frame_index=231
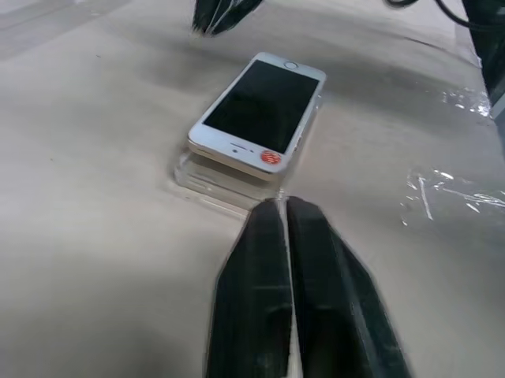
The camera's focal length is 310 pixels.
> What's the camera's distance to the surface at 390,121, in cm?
roughly 22.1 cm
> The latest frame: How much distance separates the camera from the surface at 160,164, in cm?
roughly 16.0 cm
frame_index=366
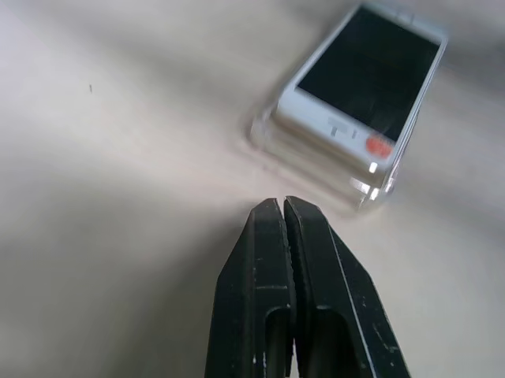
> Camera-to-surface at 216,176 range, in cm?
roughly 11.2 cm
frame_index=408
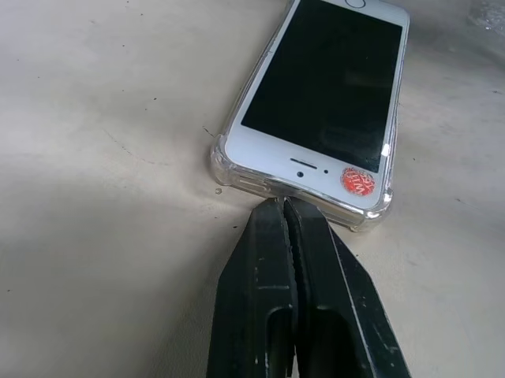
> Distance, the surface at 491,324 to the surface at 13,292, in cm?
roughly 13.8 cm
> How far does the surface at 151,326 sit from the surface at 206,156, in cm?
roughly 5.8 cm
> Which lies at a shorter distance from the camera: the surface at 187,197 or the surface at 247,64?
the surface at 187,197
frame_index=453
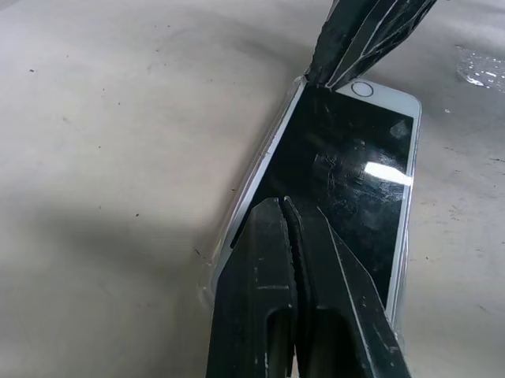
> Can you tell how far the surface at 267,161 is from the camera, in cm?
roughly 12.1 cm
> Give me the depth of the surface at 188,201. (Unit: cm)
roughly 10.7 cm
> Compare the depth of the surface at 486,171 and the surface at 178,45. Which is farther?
the surface at 178,45
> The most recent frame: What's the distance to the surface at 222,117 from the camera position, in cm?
roughly 13.3 cm
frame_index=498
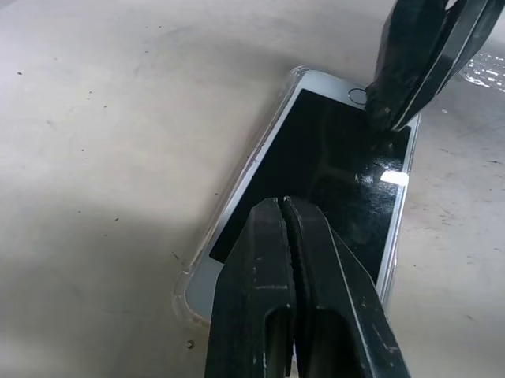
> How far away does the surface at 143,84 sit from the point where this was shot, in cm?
roughly 13.7 cm
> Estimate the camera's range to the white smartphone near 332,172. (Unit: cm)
roughly 12.3 cm
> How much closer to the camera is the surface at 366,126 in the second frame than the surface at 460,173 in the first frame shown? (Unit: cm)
7.1 cm
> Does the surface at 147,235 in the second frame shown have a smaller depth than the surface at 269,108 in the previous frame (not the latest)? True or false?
true
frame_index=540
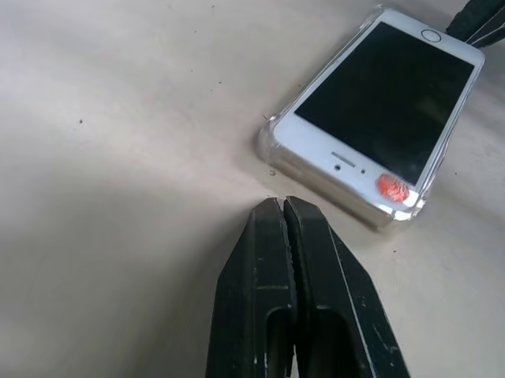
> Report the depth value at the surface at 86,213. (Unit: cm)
roughly 9.2 cm
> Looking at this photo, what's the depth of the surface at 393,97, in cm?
roughly 12.4 cm
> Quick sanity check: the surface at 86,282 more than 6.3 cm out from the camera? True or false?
true
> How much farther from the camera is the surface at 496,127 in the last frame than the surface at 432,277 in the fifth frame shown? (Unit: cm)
3.9 cm
